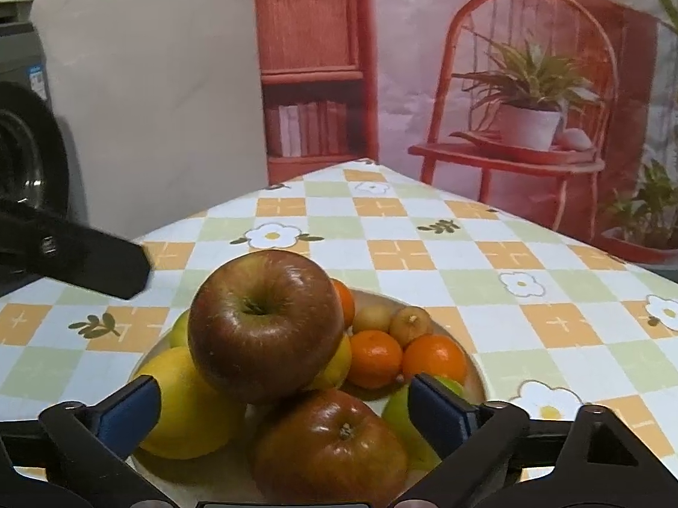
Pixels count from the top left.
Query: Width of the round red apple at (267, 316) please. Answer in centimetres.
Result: Just about 5.7 cm.
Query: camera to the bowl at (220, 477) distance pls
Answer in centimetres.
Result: Looks like 20.3 cm.
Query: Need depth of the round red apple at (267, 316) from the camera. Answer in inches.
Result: Approximately 6.6 in.
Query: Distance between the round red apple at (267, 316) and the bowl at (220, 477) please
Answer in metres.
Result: Roughly 0.095 m.
